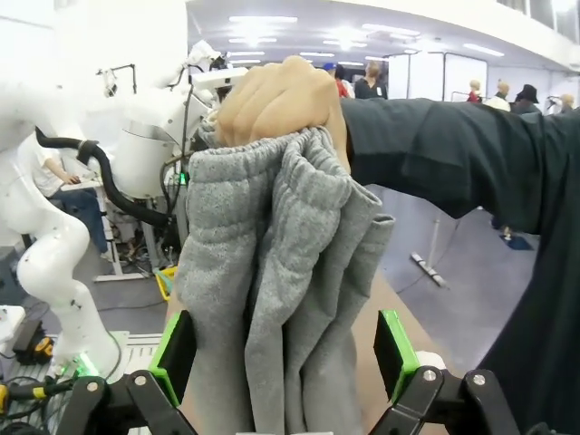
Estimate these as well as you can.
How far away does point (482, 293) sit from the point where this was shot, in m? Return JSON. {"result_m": 2.137}
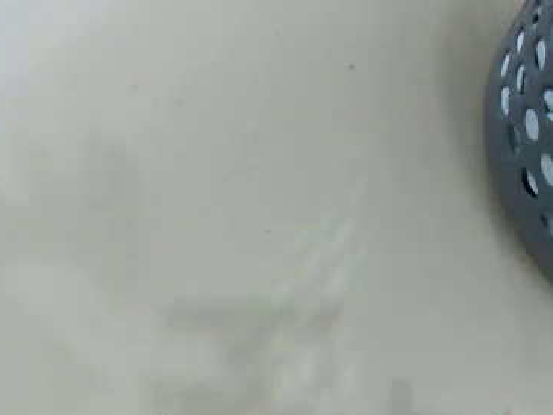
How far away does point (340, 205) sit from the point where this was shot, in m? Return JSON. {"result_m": 0.258}
